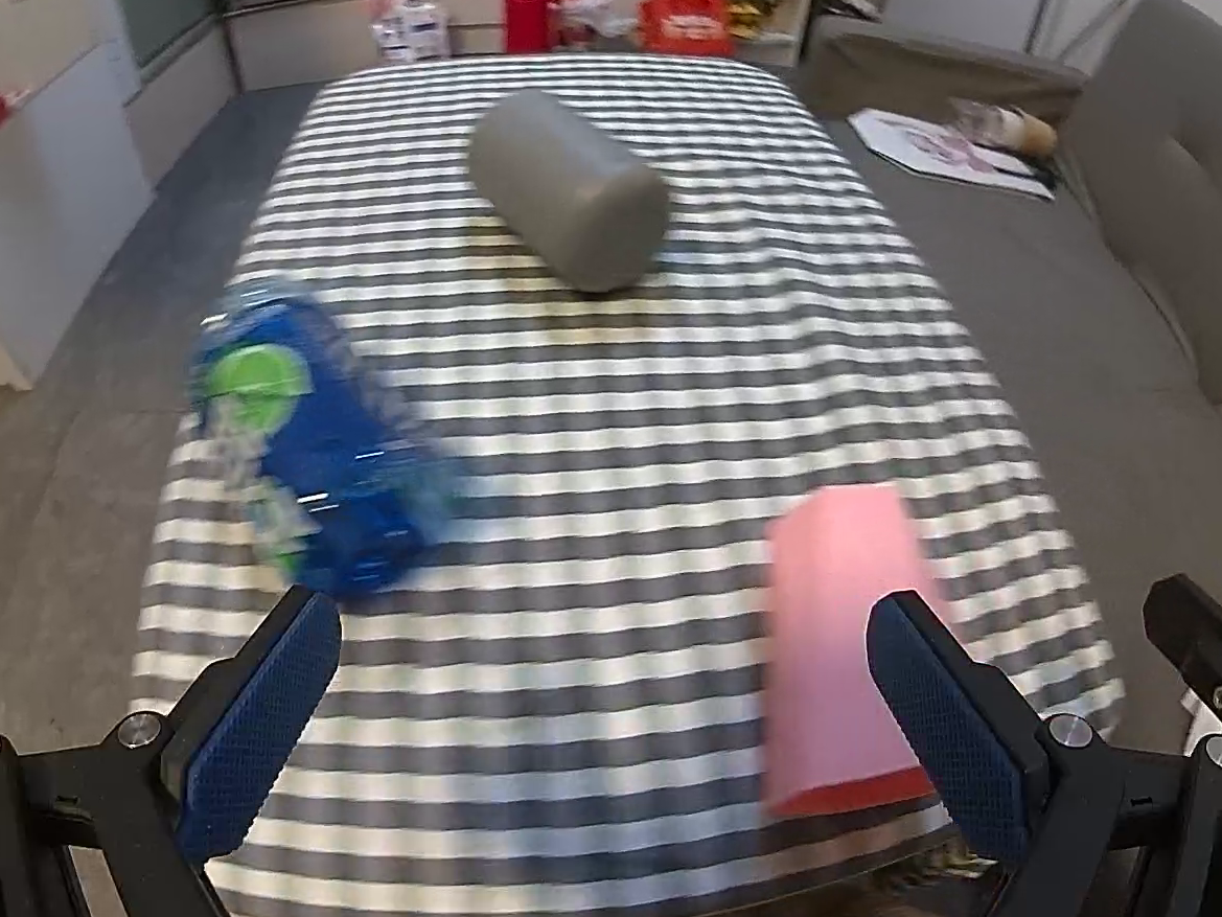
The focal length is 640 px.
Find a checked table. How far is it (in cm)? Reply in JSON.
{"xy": [626, 376], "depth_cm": 28.2}
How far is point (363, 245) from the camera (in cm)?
33.1
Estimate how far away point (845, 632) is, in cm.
16.5
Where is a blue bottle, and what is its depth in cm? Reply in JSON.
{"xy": [318, 429], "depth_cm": 17.9}
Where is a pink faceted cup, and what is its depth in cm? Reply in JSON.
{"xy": [840, 654], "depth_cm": 16.0}
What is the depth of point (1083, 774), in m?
0.053
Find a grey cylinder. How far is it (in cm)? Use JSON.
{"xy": [569, 188], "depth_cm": 27.1}
